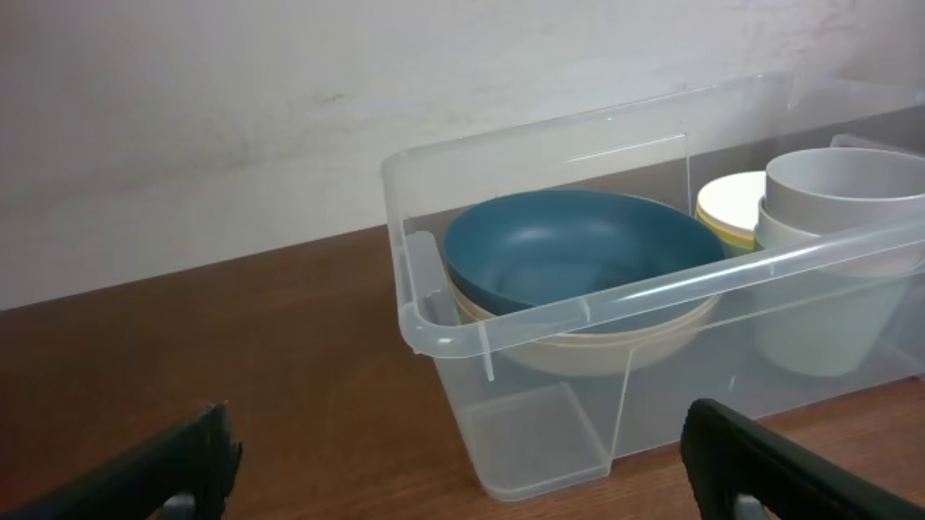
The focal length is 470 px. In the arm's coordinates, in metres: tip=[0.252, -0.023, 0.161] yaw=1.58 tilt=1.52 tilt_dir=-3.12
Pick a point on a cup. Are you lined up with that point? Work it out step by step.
Cup: pixel (847, 182)
Where the gripper would land if it went straight down: below the picture
Error right in the picture ≈ 0.221 m
Error up in the picture ≈ 0.197 m
Picture right, in the arm's axes = (cos(yaw), sin(yaw)) = (cos(1.58), sin(1.58)) = (-0.009, 1.000)
Picture up, in the arm's axes = (-sin(yaw), cos(yaw)) = (-1.000, -0.009)
Move = error right * picture right + error up * picture up = 0.221 * (-0.009, 1.000) + 0.197 * (-1.000, -0.009) = (-0.199, 0.219) m
Target = tip + move = (0.252, -0.023) + (-0.199, 0.219) = (0.053, 0.196) m
Distance to move = sqrt((-0.199)^2 + 0.219^2) = 0.296 m
Lined up (within 0.02 m)? 0.296 >= 0.02, so no
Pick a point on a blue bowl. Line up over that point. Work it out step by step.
Blue bowl: pixel (580, 253)
Where the gripper would land if it went straight down: below the picture
Error right in the picture ≈ 0.082 m
Error up in the picture ≈ 0.305 m
Picture right, in the arm's axes = (cos(yaw), sin(yaw)) = (cos(1.58), sin(1.58)) = (-0.009, 1.000)
Picture up, in the arm's axes = (-sin(yaw), cos(yaw)) = (-1.000, -0.009)
Move = error right * picture right + error up * picture up = 0.082 * (-0.009, 1.000) + 0.305 * (-1.000, -0.009) = (-0.306, 0.079) m
Target = tip + move = (0.252, -0.023) + (-0.306, 0.079) = (-0.054, 0.056) m
Distance to move = sqrt((-0.306)^2 + 0.079^2) = 0.316 m
Lined up to begin with (within 0.02 m)? 0.316 >= 0.02, so no
